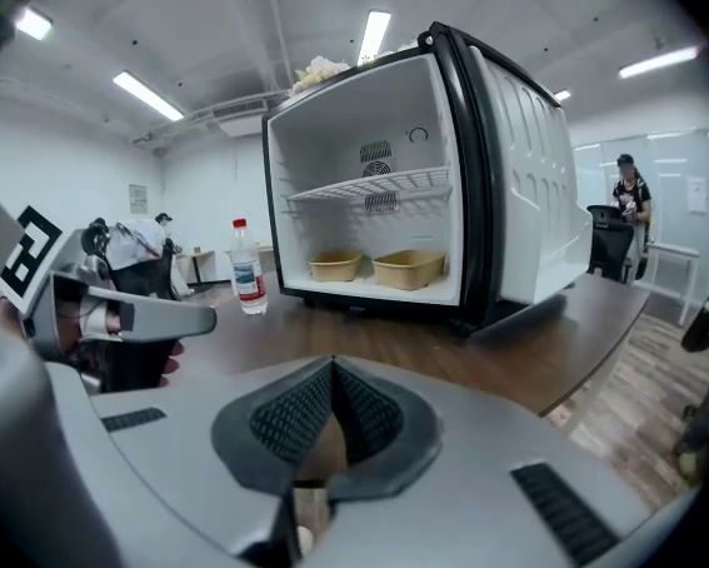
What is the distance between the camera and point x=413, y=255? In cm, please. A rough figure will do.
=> 47 centimeters
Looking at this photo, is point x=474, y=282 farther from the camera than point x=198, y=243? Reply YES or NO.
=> NO
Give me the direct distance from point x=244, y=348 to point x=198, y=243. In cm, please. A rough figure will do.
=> 407 centimeters
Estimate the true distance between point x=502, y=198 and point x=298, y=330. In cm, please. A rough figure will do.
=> 38 centimeters
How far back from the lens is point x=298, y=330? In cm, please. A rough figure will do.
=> 35 centimeters
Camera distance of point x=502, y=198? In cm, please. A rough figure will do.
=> 19 centimeters
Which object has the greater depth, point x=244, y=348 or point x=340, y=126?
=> Point x=340, y=126
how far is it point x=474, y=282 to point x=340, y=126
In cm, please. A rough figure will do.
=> 47 centimeters
